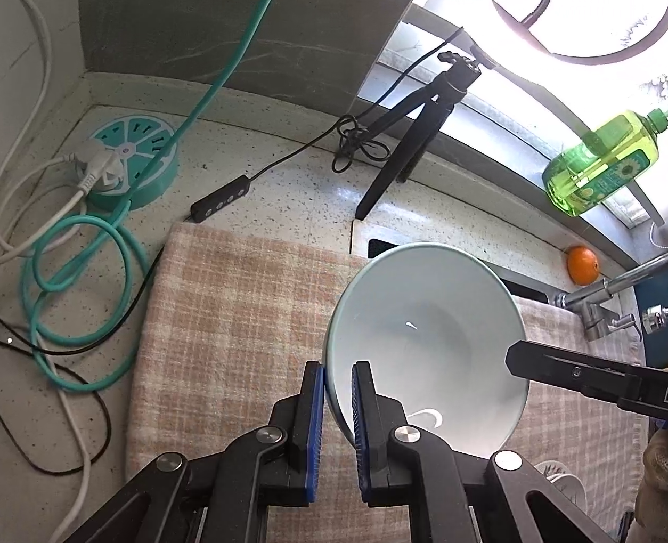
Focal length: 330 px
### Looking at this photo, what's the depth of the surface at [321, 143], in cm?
39.3 cm or so.

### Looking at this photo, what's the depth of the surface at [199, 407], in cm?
21.4 cm or so.

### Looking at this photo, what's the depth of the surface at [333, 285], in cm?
29.6 cm or so.

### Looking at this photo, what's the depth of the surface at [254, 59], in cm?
29.9 cm or so.

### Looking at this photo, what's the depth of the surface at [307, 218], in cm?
35.4 cm or so.

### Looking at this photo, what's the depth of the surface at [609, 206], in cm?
55.5 cm or so.

